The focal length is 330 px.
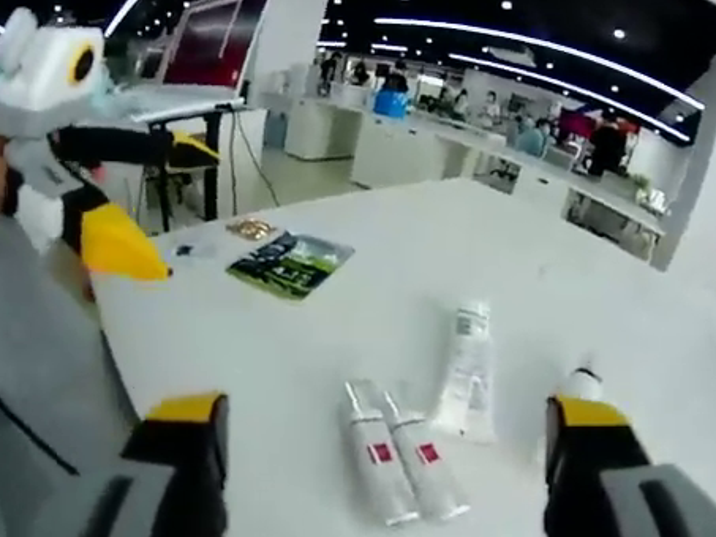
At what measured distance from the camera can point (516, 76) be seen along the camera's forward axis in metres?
4.527

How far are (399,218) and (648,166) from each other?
540.3 cm

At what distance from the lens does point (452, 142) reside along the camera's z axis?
2.907 metres

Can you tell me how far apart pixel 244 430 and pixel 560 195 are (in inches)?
95.49

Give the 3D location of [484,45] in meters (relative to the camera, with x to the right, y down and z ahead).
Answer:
(2.124, -3.863, 4.473)

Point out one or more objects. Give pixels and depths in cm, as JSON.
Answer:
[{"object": "tube", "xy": [467, 348], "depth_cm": 31.4}, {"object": "green booklet", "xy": [285, 259], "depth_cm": 44.1}, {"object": "monitor", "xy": [225, 40], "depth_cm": 49.6}, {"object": "short bottle", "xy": [579, 384], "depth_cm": 26.7}]

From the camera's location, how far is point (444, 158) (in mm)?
2943

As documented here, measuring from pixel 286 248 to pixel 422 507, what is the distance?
0.376 metres

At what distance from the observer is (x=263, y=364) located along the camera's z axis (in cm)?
28.4

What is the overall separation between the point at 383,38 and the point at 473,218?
596.5cm

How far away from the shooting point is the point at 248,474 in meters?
0.191

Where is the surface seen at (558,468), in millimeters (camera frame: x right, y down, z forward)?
(55, 58, 69)

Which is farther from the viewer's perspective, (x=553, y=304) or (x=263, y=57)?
(x=263, y=57)

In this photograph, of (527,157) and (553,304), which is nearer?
(553,304)

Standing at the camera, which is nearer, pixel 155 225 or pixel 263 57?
pixel 155 225

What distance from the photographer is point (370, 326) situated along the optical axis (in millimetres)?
356

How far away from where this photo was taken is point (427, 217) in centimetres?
69.1

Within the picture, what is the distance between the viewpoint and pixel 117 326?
0.273 metres
